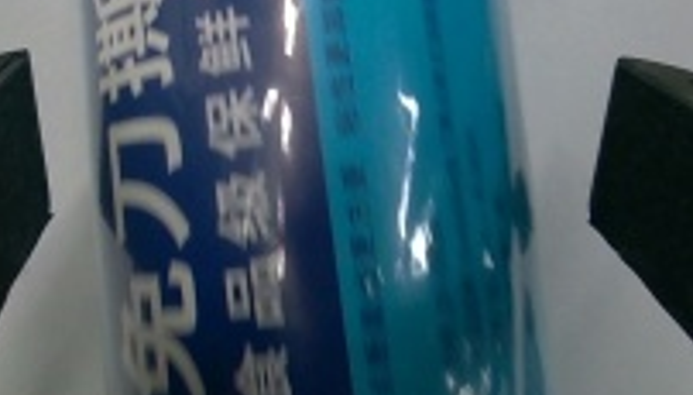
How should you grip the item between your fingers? Close both fingers evenly on its sides with gentle pressure, since its glossy plastic wrapping could slip or crease.
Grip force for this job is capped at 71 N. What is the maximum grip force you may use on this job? The grip force limit is 71 N.
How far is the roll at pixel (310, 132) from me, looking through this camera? Approximately 3.0 inches.
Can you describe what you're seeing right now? A glossy, rounded package in dark blue and turquoise with large white Chinese characters lies on a pale surface, with a black gripper finger on either side.
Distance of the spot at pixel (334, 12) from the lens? Approximately 3.0 inches.
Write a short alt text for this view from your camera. Close-up of a shiny blue cylindrical package with white Chinese lettering, between two dark gripper fingers.
